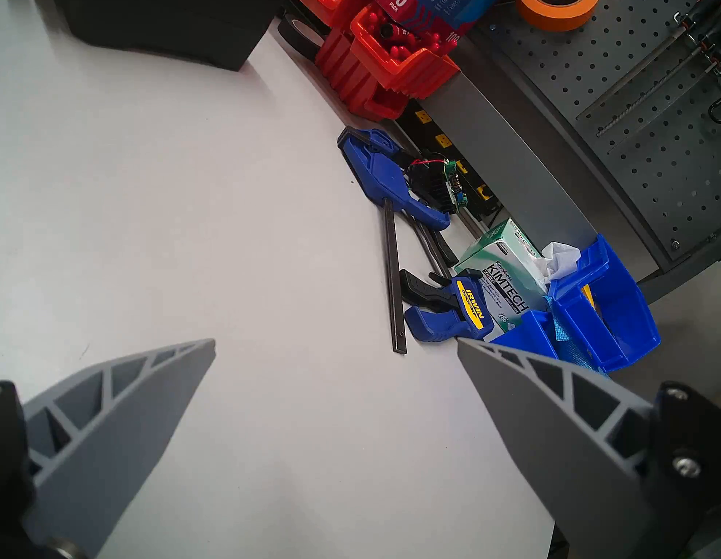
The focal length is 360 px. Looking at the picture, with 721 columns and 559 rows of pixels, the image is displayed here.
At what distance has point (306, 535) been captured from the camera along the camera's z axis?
0.564ft

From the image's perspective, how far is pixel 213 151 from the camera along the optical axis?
0.277m

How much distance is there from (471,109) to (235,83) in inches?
13.89

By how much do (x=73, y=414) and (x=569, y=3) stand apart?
24.74 inches

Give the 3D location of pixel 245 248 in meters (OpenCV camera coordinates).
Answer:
(-0.082, -0.021, 0.247)

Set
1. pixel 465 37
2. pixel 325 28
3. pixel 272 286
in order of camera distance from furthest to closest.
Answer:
pixel 325 28
pixel 465 37
pixel 272 286

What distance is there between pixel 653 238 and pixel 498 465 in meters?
0.408

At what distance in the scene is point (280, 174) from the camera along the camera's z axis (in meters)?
0.323

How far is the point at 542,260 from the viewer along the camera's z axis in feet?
1.530

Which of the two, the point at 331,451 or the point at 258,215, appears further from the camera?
the point at 258,215

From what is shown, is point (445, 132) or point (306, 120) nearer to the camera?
point (306, 120)

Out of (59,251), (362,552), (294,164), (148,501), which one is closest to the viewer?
(148,501)

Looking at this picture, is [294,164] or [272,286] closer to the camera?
[272,286]

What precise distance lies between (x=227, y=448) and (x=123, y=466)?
11.1 cm

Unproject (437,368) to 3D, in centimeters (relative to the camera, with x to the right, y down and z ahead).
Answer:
(7.0, 8.1, 32.6)

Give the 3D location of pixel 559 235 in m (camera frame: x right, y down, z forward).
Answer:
(0.292, -0.062, 0.508)

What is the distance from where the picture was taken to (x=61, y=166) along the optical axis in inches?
6.99

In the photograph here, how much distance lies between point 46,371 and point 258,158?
0.794 ft

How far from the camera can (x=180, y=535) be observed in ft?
0.445

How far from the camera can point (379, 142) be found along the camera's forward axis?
0.473 meters

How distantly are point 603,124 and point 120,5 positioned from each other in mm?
594

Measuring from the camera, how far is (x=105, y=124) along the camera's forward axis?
0.703 feet

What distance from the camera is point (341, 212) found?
1.184 feet
